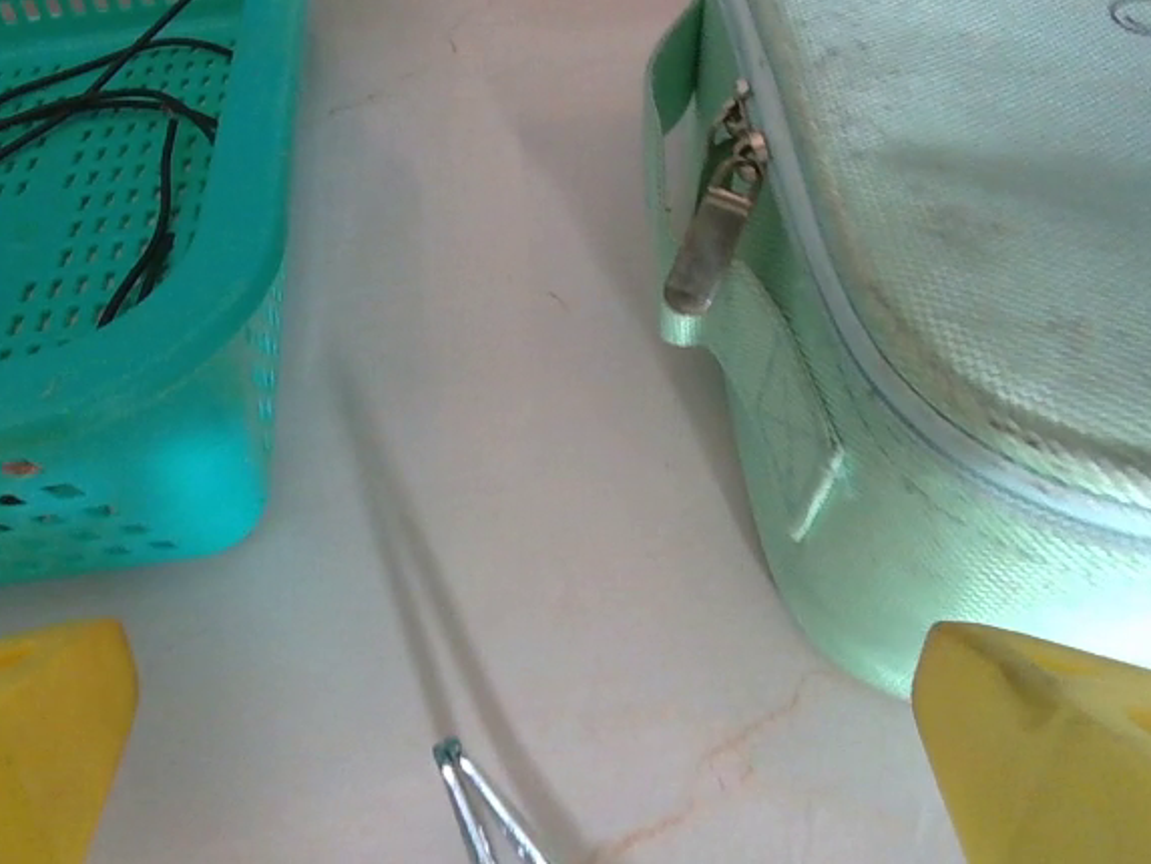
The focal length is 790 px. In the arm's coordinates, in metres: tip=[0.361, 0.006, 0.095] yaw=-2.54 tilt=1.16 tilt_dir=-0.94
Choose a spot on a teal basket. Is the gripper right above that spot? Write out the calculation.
Teal basket: pixel (49, 443)
Spot straight below the gripper: (547, 812)
Offset right in the picture ~ -0.060 m
Offset up in the picture ~ 0.023 m
Picture right, in the arm's axes = (cos(yaw), sin(yaw)) = (cos(-2.54), sin(-2.54)) = (-0.824, -0.566)
Picture up, in the arm's axes = (-sin(yaw), cos(yaw)) = (0.566, -0.824)
Move = offset right * picture right + offset up * picture up = -0.060 * (-0.824, -0.566) + 0.023 * (0.566, -0.824) = (0.062, 0.015) m
New position = tip + move = (0.361, 0.006) + (0.062, 0.015) = (0.423, 0.021) m
Distance to move = sqrt(0.062**2 + 0.015**2) = 0.064 m
Lined up (within 0.02 m)? 0.064 >= 0.02, so no
